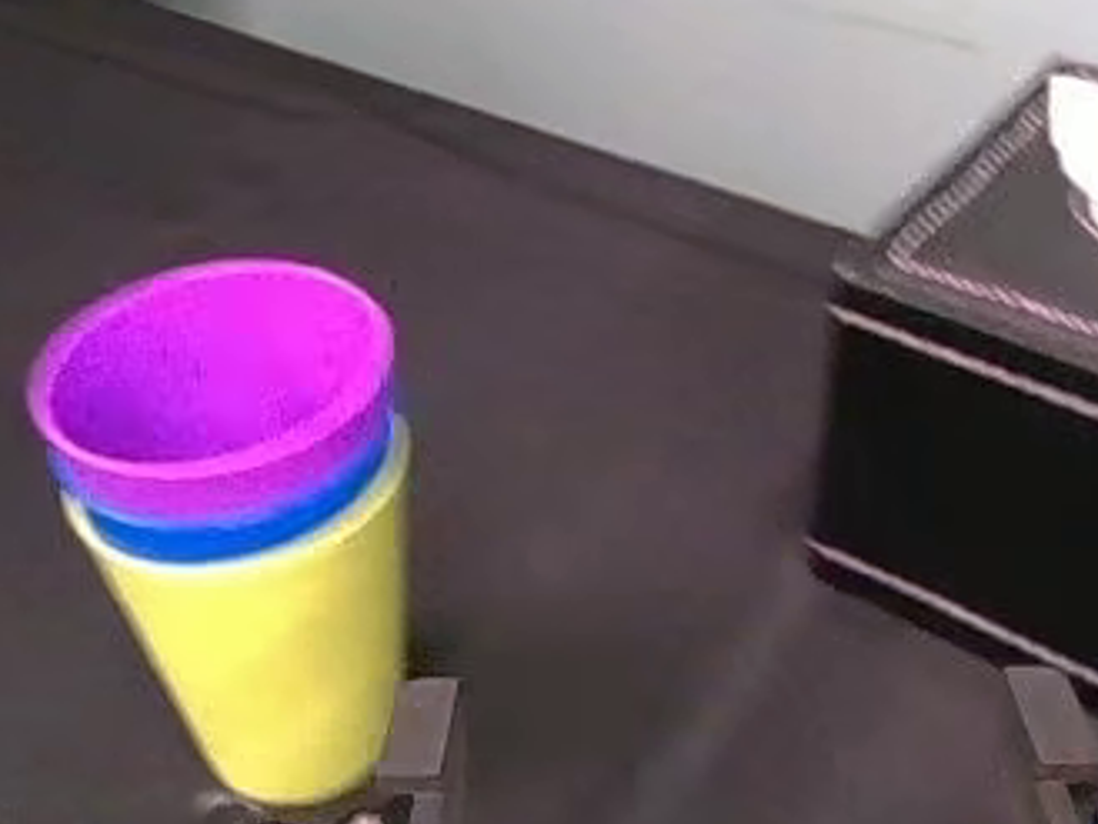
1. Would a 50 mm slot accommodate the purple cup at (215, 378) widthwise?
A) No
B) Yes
A) No
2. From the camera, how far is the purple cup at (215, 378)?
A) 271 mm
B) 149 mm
A) 271 mm
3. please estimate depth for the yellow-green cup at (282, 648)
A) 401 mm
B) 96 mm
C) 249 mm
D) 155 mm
C) 249 mm
